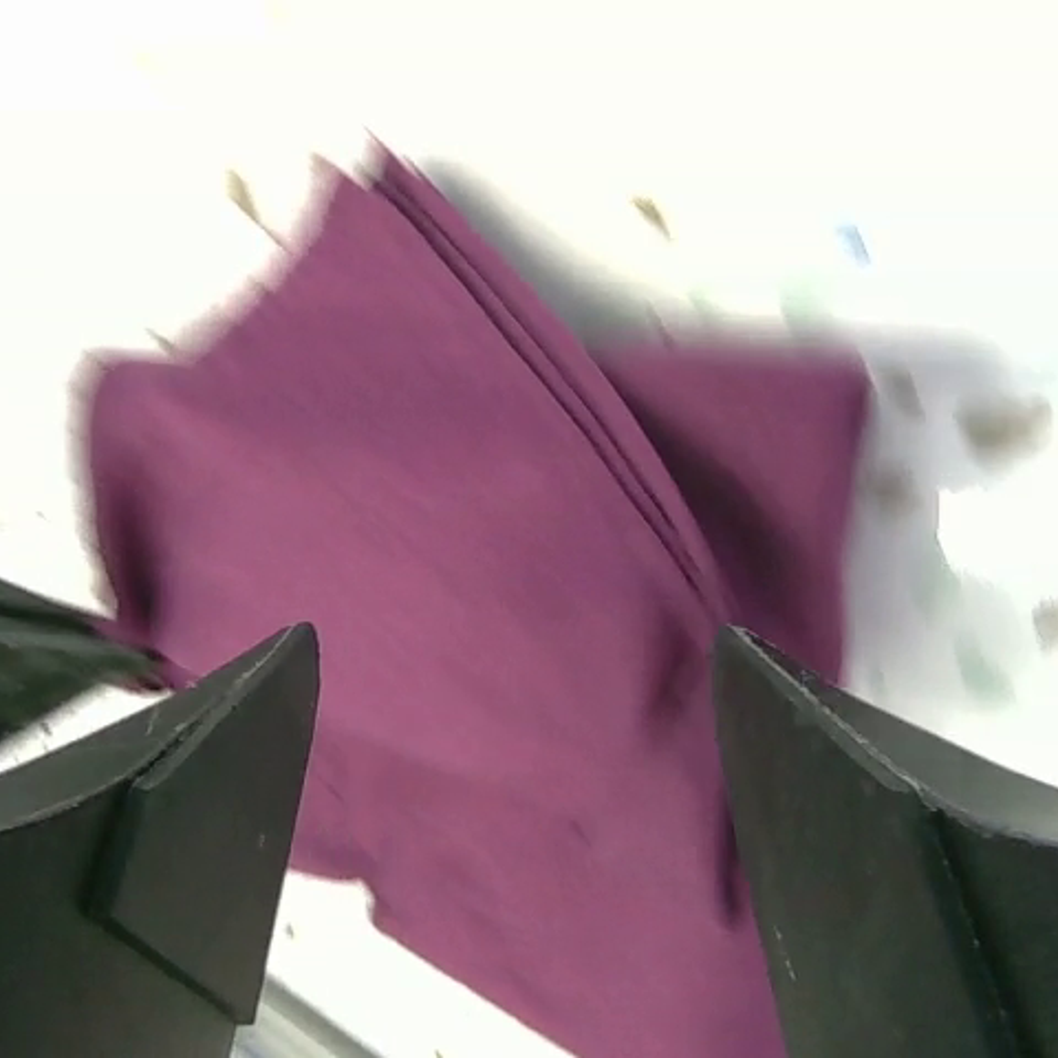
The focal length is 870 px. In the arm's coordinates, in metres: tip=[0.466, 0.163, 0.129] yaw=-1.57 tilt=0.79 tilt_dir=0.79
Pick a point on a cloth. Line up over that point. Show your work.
Cloth: pixel (519, 527)
Going straight down, the gripper lands at: (763, 490)
Offset right in the picture ≈ -0.040 m
Offset up in the picture ≈ -0.002 m
Picture right, in the arm's axes = (cos(yaw), sin(yaw)) = (cos(-1.57), sin(-1.57)) = (0.001, -1.000)
Picture up, in the arm's axes = (-sin(yaw), cos(yaw)) = (1.000, 0.001)
Move = offset right × picture right + offset up × picture up = -0.040 × (0.001, -1.000) + (-0.002) × (1.000, 0.001) = (-0.002, 0.040) m
Target = tip + move = (0.466, 0.163) + (-0.002, 0.040) = (0.464, 0.203) m
Length of the move = √((-0.002)² + 0.040²) = 0.040 m
Already lined up (within 0.02 m)? 0.040 ≥ 0.02, so no
